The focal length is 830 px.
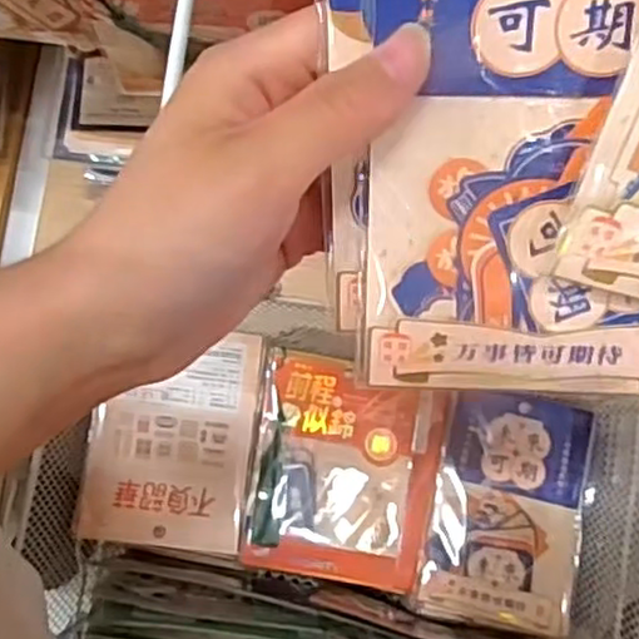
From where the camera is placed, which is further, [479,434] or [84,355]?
[479,434]

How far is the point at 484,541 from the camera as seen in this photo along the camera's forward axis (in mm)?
527

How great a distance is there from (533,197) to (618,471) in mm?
416

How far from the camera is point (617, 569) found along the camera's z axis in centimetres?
56.8

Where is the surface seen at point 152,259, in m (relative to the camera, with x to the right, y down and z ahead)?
(-0.040, -0.014, 0.193)

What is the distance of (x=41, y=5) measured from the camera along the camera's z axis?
1.297 feet

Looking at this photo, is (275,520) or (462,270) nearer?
(462,270)

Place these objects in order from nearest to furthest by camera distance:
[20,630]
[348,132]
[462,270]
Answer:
[348,132]
[462,270]
[20,630]

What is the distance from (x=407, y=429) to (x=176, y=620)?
0.19m

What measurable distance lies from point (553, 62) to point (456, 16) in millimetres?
25

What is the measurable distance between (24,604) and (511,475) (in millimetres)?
303

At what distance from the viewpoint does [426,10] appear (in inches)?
7.76

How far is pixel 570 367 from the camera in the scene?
8.87 inches

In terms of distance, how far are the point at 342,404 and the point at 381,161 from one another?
1.101 ft

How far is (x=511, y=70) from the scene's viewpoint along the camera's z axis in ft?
0.66

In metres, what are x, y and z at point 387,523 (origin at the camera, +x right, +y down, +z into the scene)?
(0.043, 0.129, 0.532)

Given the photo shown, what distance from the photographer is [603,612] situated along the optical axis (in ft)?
1.86

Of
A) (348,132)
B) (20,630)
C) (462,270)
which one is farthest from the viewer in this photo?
(20,630)

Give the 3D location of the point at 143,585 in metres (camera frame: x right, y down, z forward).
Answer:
(-0.114, 0.172, 0.530)

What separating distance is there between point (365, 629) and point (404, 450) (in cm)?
11.2

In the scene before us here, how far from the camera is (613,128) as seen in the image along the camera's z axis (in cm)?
19.3

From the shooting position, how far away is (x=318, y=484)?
0.53 m
